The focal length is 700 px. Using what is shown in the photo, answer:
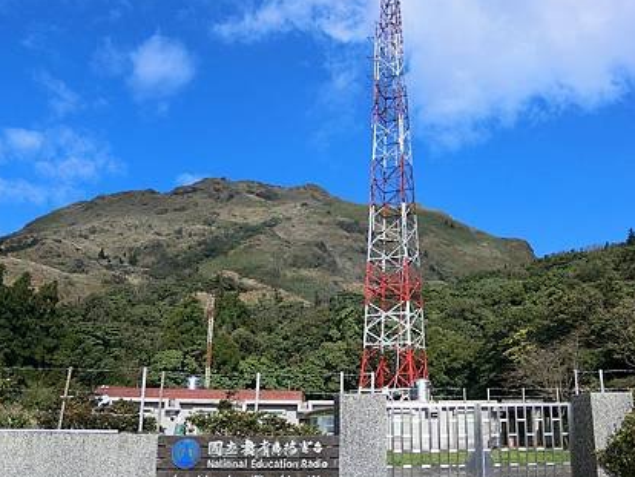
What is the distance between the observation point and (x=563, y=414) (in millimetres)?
8722

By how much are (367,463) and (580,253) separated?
184 ft

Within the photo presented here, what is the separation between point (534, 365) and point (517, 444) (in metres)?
26.3

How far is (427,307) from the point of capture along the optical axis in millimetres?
59047

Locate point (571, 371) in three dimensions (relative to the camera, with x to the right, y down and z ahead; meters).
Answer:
(12.16, 6.41, 32.51)

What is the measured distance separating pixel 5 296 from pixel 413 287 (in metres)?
30.9

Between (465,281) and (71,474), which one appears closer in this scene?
(71,474)

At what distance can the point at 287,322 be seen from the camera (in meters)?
63.1

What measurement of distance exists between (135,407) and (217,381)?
22296 mm

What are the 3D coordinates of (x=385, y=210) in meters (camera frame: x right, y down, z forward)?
(2.78, -1.11, 28.24)

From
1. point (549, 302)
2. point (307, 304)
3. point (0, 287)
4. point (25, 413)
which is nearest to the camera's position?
point (25, 413)

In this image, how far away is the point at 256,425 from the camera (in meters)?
8.31

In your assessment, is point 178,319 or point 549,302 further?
point 178,319

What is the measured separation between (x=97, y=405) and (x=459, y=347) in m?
27.6

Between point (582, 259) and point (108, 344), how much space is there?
126 ft

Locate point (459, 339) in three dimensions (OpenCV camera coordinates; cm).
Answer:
(963, 688, 4665)

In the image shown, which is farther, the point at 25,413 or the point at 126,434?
the point at 25,413

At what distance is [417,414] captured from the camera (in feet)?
29.5

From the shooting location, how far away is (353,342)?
50.1 metres

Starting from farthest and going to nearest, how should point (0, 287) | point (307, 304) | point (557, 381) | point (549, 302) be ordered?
point (307, 304) > point (0, 287) > point (549, 302) > point (557, 381)

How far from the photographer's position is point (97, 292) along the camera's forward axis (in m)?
81.0

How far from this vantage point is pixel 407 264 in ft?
90.0

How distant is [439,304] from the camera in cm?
5925
